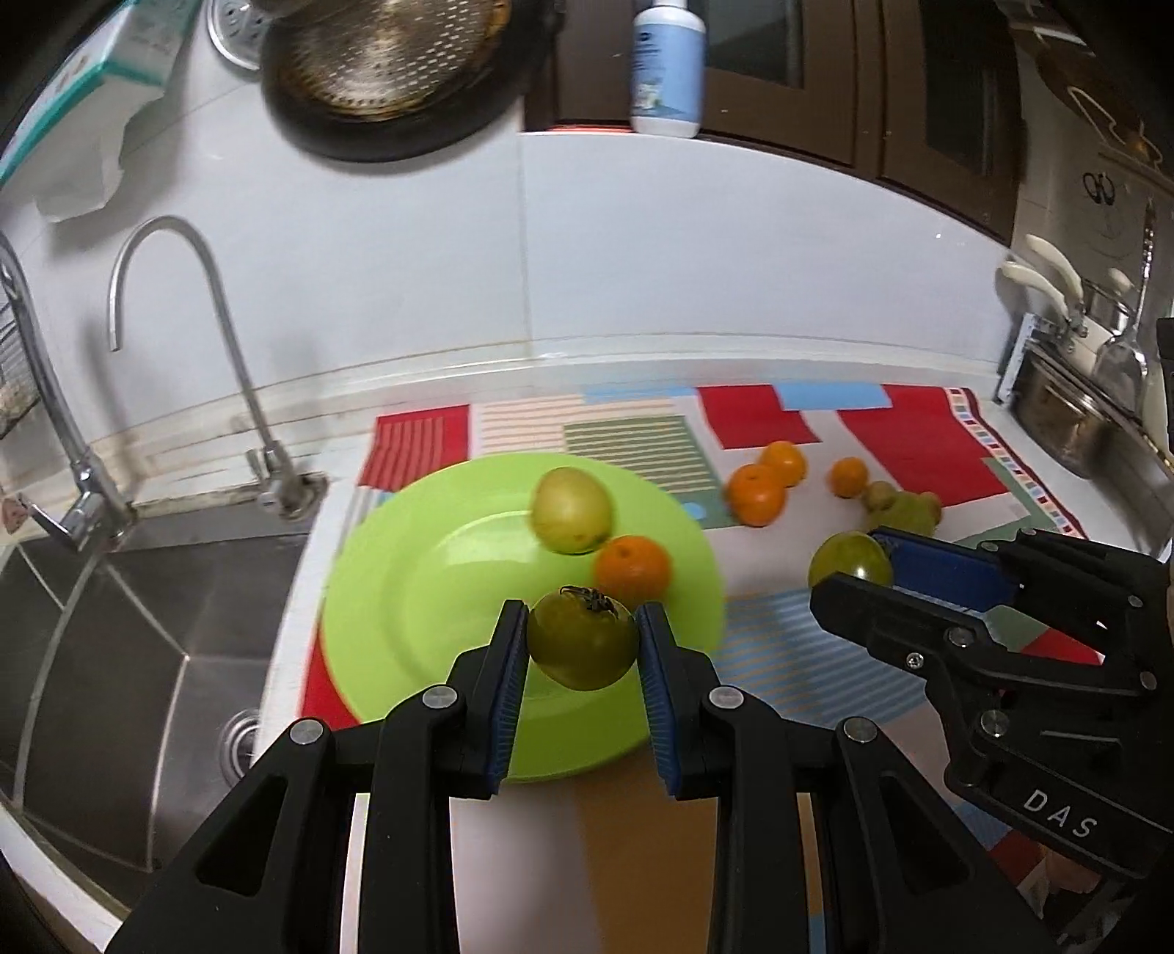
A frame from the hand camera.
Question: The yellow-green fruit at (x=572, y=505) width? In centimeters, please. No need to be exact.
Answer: 5

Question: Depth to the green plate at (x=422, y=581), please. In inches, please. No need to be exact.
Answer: 10

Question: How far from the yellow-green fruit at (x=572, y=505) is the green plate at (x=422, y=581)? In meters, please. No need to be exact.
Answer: 0.10

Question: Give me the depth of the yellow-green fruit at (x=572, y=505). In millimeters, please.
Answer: 245

